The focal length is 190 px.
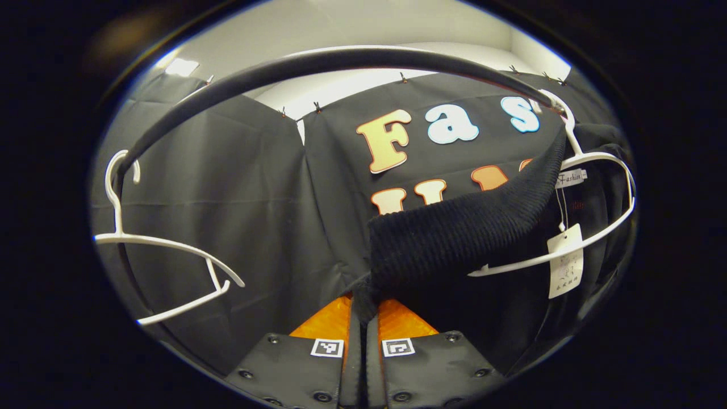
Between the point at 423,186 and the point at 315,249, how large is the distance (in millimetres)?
614

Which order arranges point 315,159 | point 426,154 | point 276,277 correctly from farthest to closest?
point 315,159 > point 426,154 > point 276,277

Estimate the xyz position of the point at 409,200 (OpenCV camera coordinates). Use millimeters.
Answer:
(198, -23, 787)

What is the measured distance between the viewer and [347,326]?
3.11 inches

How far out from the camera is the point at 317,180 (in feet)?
3.307

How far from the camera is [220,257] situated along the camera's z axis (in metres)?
0.405

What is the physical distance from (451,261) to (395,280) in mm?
37

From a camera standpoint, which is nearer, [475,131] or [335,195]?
[475,131]

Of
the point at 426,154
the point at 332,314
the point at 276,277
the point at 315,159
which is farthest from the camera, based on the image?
the point at 315,159

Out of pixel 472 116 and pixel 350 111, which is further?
pixel 350 111

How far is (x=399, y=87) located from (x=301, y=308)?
4.560 feet

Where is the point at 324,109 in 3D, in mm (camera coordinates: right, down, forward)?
(-275, -735, 1051)

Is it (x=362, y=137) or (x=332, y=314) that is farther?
(x=362, y=137)

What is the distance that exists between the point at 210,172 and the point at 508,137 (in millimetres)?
1255

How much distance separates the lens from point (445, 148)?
73.4 centimetres

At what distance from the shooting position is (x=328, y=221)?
0.965m

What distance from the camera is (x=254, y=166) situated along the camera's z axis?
65.4 cm

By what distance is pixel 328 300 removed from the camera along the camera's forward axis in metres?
0.741

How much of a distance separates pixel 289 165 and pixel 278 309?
0.789m

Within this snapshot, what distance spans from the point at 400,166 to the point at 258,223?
0.671 metres

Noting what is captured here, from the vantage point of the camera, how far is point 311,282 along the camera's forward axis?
731mm

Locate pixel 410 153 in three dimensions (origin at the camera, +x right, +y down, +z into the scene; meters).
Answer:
(0.214, -0.278, 0.800)

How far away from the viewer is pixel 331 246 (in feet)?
3.122
